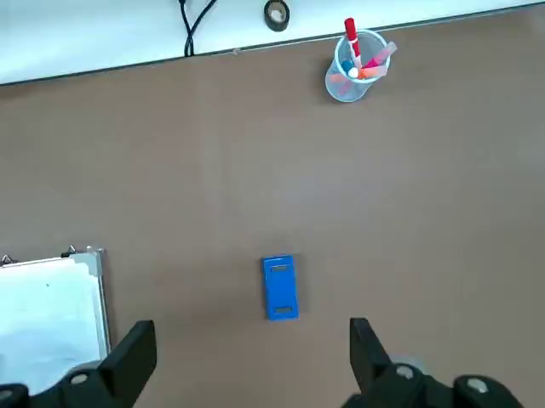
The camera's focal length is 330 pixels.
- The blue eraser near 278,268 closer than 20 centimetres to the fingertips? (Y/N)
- N
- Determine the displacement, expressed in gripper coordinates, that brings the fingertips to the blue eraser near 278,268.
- 1.6 centimetres right, 10.1 centimetres down, 40.4 centimetres forward
